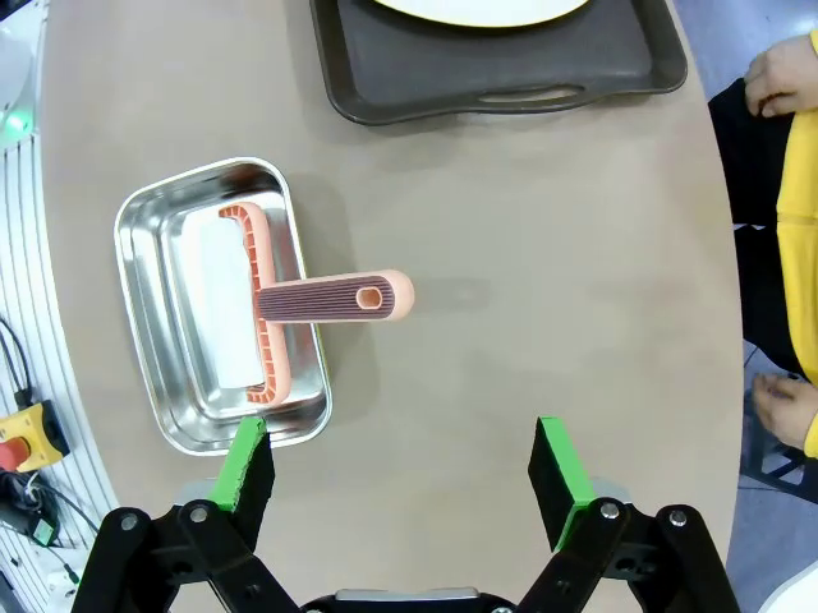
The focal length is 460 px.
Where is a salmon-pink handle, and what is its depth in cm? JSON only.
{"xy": [251, 217], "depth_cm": 27.6}
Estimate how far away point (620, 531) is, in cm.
8.9
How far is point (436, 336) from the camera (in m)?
0.34
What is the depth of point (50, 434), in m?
0.46
